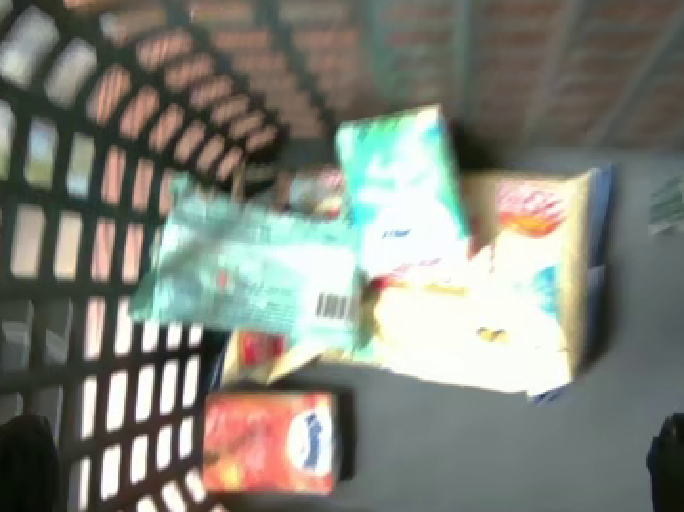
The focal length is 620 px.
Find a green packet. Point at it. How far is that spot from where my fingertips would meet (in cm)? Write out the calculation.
Where the fingertips would meet: pixel (340, 451), depth ≈ 9.5 cm
Green packet: pixel (255, 270), depth ≈ 30.1 cm
Ahead = object depth - fingertip depth = 30.1 - 9.5 = 20.6 cm
Right of the fingertips ≈ -4.3 cm
Down from the fingertips ≈ -1.5 cm
Distance = √(ahead² + right² + down²) = √(20.6² + (-4.3)² + (-1.5)²) = 21.1 cm
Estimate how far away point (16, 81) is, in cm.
21.7
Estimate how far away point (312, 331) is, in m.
0.301
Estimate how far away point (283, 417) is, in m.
0.345
